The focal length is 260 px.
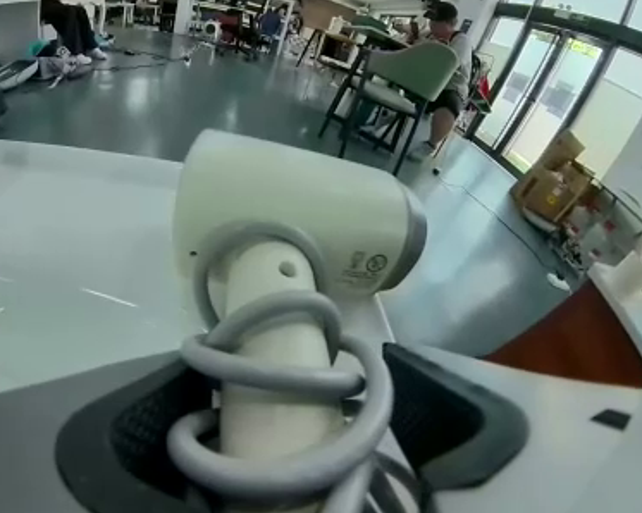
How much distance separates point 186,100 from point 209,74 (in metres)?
0.867

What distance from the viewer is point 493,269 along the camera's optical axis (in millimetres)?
1276

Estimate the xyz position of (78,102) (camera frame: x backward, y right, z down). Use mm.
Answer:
(-985, -1409, -858)

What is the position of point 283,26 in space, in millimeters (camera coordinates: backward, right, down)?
(-3687, -652, -4230)

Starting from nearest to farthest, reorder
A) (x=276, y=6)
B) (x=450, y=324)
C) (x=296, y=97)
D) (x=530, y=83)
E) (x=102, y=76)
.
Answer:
(x=450, y=324) → (x=102, y=76) → (x=296, y=97) → (x=530, y=83) → (x=276, y=6)

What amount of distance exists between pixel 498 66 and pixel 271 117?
14.364ft

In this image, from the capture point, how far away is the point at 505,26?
2986 millimetres

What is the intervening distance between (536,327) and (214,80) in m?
2.685

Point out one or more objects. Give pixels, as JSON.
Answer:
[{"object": "white hair dryer", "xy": [295, 236]}]

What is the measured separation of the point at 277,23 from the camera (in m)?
3.396

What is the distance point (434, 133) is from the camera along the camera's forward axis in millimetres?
1792

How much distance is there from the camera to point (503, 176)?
306.7cm

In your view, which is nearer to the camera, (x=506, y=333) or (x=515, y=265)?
(x=506, y=333)

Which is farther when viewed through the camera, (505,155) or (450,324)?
(505,155)

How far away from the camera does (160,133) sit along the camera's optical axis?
106.7 centimetres

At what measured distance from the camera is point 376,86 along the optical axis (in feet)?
4.109

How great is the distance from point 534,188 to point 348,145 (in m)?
2.117

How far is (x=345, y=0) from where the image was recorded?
463.7 cm
